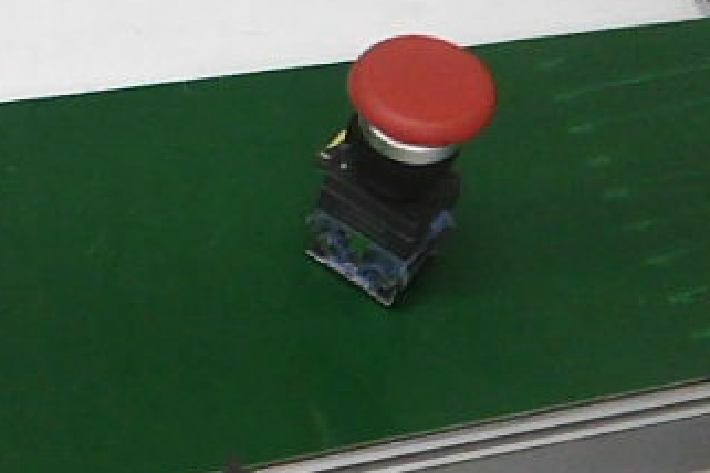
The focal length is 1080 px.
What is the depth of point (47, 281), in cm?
33.0
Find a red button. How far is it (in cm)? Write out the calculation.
Pixel: (419, 89)
Endpoints: (350, 90), (494, 90)
Apparent size = 494 - 350 = 144 px
Physical size: about 3.6 cm
Depth = focal length * physical size / apparent size = 1080 * 3.6 / 144 = 27.0 cm
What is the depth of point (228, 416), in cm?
30.9
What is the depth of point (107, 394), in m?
0.31
